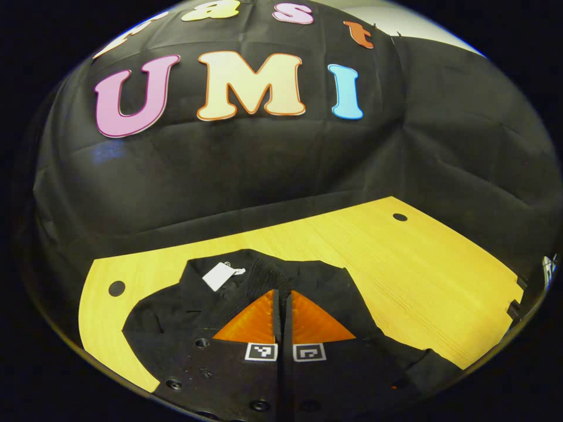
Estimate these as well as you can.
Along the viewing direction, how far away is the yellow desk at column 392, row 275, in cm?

Close to 30.6 centimeters.

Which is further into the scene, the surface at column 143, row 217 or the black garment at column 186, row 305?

I think the surface at column 143, row 217.

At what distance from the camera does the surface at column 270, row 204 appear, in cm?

Around 65.0 centimeters.

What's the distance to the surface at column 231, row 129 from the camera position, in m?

I'd say 0.477 meters.

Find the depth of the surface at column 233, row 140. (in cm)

That's 49.6 centimeters.

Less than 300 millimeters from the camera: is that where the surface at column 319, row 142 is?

no

